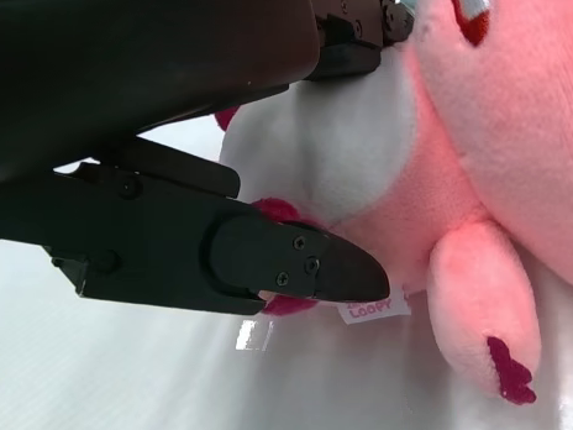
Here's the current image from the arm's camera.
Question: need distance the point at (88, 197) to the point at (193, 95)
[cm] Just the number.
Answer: 2.6

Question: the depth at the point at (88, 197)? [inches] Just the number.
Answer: 3.2

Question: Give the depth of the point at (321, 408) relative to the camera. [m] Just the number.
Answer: 0.155

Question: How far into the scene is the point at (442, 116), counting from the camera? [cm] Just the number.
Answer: 11.1

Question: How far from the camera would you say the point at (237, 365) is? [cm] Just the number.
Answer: 18.0

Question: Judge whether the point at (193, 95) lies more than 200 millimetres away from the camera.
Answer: No

